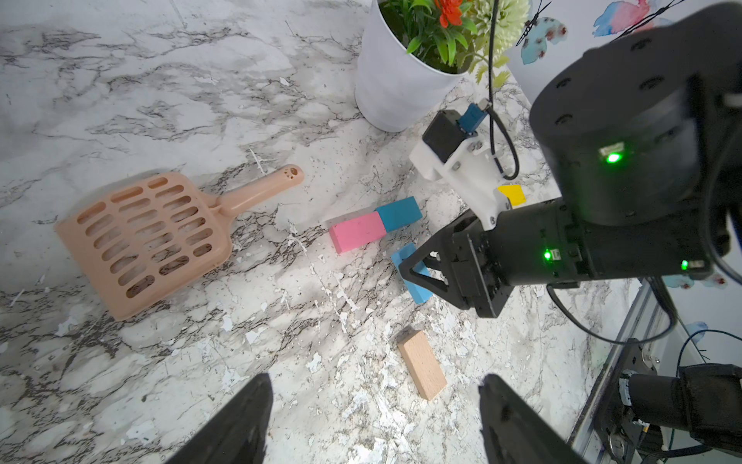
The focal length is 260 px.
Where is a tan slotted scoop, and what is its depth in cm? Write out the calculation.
Pixel: (145, 236)
Edges: (162, 173), (217, 266)
Span in pixels = √((217 - 162)² + (266 - 173)²) = 108 px
True span ≈ 8.7 cm
Distance = focal length × true span / span in pixels = 260 × 8.7 / 108 = 20.9 cm
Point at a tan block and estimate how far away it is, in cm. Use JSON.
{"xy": [421, 364], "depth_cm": 27.4}
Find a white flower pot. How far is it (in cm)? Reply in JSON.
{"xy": [395, 89], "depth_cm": 29.4}
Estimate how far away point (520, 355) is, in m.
0.354
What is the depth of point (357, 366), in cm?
26.2
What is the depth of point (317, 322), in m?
0.260
